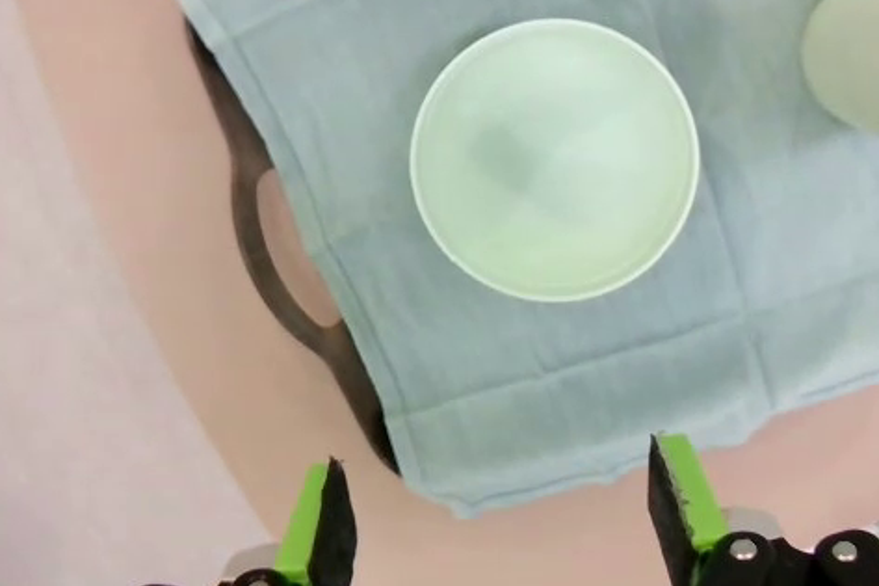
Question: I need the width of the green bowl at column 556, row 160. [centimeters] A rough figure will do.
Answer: Probably around 11 cm.

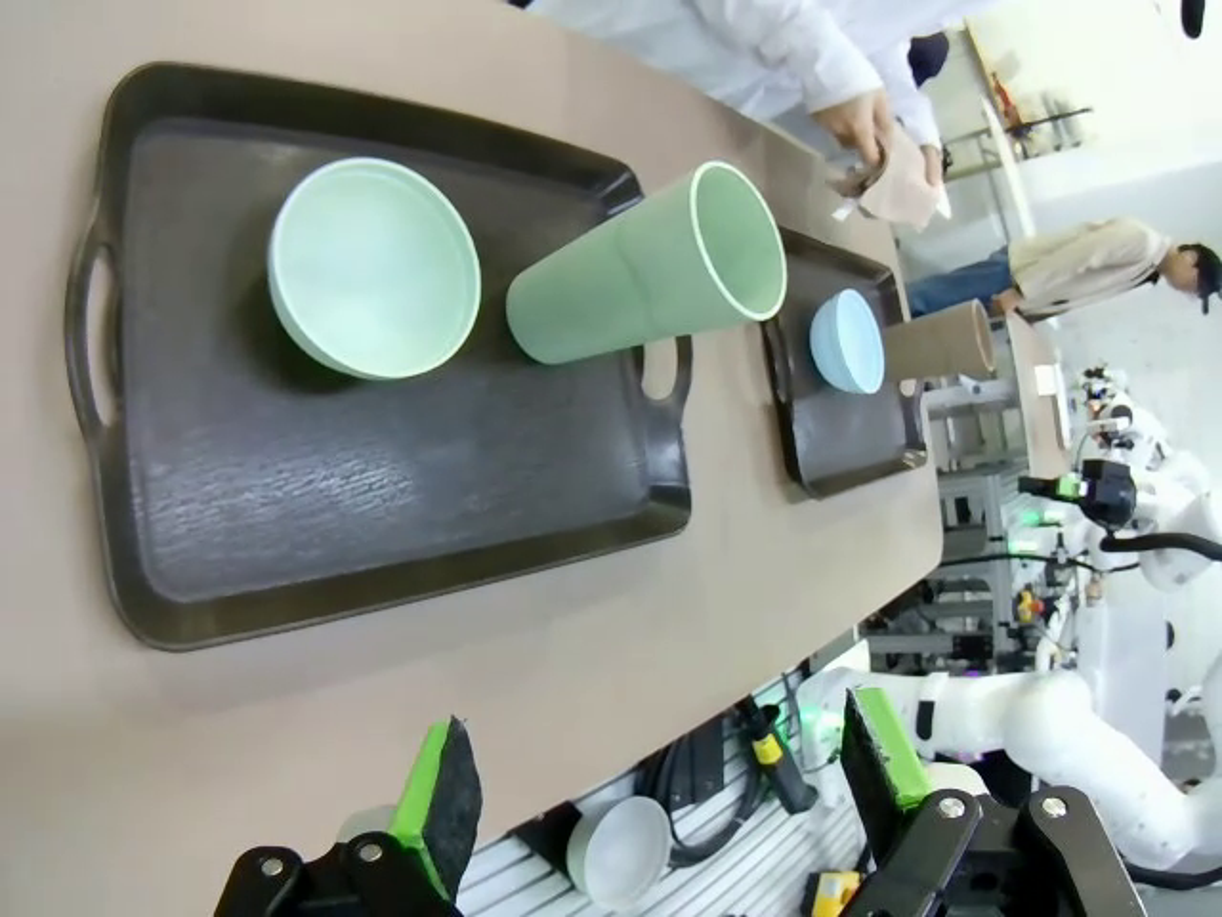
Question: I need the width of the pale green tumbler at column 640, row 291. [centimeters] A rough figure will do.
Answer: Probably around 7 cm.

